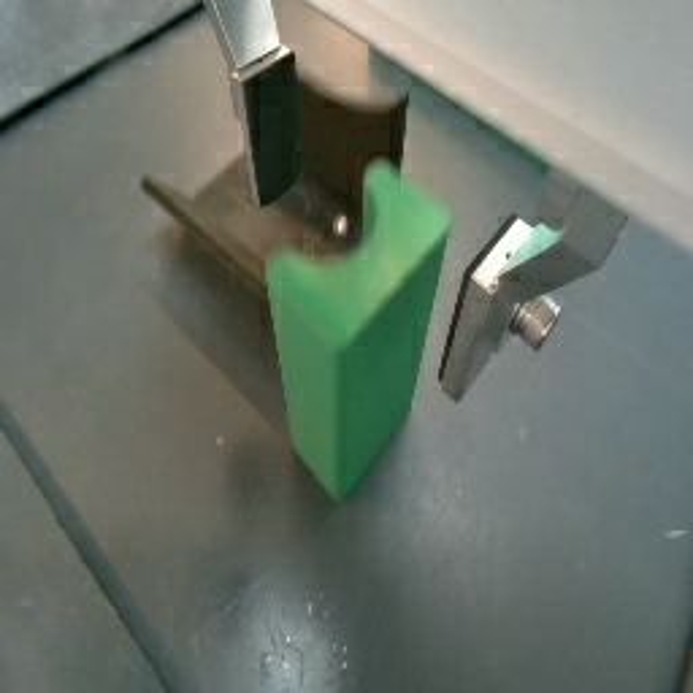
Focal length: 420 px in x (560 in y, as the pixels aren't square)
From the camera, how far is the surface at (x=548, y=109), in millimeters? 67
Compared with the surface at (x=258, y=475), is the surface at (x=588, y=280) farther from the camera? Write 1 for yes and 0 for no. 1
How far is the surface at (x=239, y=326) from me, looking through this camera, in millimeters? 252
